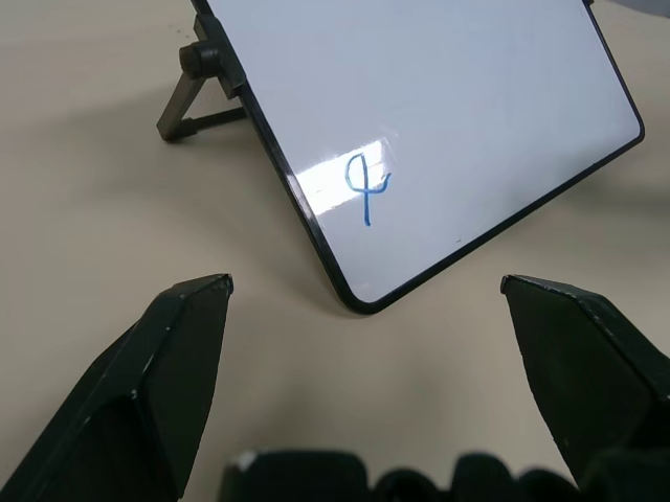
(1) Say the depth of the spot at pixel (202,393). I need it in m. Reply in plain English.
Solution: The distance from the camera to the spot at pixel (202,393) is 0.079 m.
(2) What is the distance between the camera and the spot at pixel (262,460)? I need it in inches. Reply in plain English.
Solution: From the lens, the spot at pixel (262,460) is about 2.0 in away.
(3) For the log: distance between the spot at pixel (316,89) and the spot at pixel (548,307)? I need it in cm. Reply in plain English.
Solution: The distance separating the spot at pixel (316,89) and the spot at pixel (548,307) is roughly 13.5 cm.
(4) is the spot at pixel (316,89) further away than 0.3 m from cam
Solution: no
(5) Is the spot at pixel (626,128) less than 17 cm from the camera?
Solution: no
